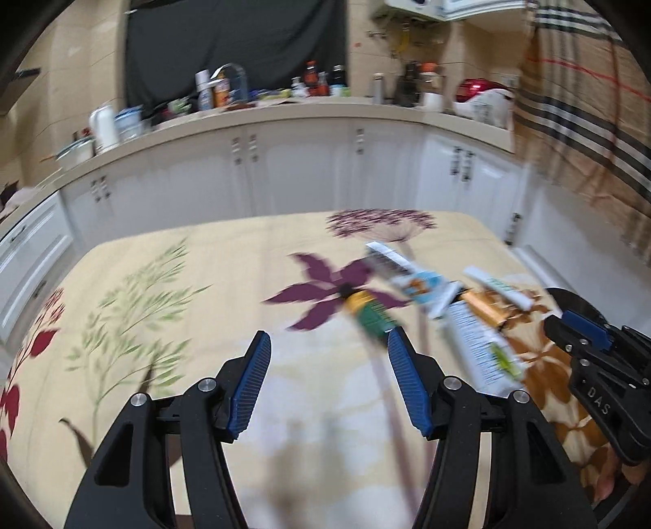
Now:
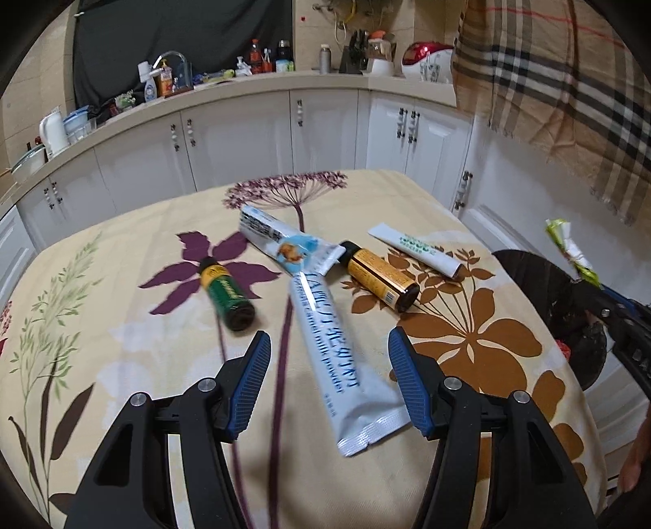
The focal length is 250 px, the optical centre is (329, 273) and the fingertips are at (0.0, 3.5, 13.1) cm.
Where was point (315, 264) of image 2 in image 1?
[436, 297]
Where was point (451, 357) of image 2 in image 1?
[528, 368]
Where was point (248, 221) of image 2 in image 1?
[377, 254]
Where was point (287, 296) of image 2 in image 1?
[421, 322]
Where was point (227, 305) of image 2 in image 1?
[383, 327]
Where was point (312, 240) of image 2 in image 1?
[435, 277]
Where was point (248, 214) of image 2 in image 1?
[376, 249]
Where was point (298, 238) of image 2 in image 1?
[426, 274]
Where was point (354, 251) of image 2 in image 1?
[462, 288]
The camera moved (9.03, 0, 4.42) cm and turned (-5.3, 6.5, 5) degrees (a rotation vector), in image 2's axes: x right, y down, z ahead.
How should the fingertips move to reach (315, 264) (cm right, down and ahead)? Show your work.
Match in image 1: (436, 297)
Lens distortion: too large to triangulate
Estimated depth ≈ 18.9 cm
Right of the camera = (x - centre x) · depth / focal length = (315 - 329) · 18.9 / 250 = -1.1 cm
Down from the camera = (y - centre y) · depth / focal length = (264 - 273) · 18.9 / 250 = -0.7 cm
Offset = (right, down, depth) - fingertips = (-1.1, -0.7, 18.9) - (0.0, 3.5, 13.1) = (-1.1, -4.2, 5.8) cm
Between the fingers? no
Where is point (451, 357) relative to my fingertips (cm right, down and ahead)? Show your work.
Match in image 1: (528, 368)
Lens distortion: too large to triangulate
Estimated depth ≈ 14.3 cm
Right of the camera ≈ 8.0 cm
Down from the camera ≈ 5.5 cm
Offset = (right, down, depth) - fingertips = (8.0, 5.5, 14.3) - (0.0, 3.5, 13.1) = (8.0, 2.0, 1.2) cm
Between the fingers? no
